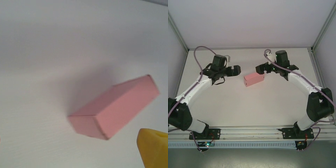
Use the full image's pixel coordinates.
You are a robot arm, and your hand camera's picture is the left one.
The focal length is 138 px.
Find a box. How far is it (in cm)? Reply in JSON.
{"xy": [115, 107], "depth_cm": 22.3}
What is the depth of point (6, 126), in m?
0.25
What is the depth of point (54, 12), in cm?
34.8
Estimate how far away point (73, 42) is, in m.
0.35
